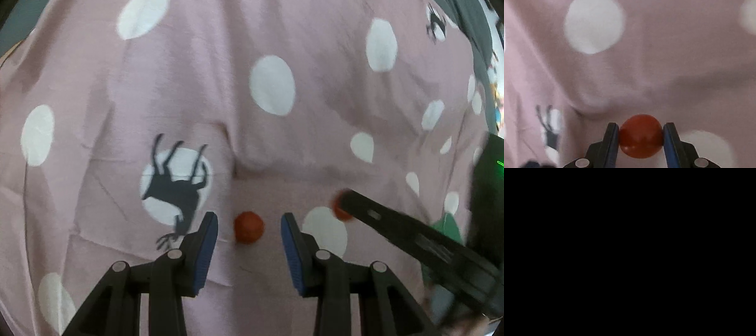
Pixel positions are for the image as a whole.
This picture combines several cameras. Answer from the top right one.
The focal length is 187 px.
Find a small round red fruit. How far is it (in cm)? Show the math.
Location: (640, 140)
Edge pixels: (641, 114), (641, 159)
Apparent size = 159 - 114 = 45 px
True size ≈ 2.9 cm
Depth = focal length * true size / apparent size = 187 * 2.9 / 45 = 12.1 cm
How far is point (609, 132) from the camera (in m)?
0.10
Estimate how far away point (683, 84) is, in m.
0.17
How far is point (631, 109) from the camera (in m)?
0.19
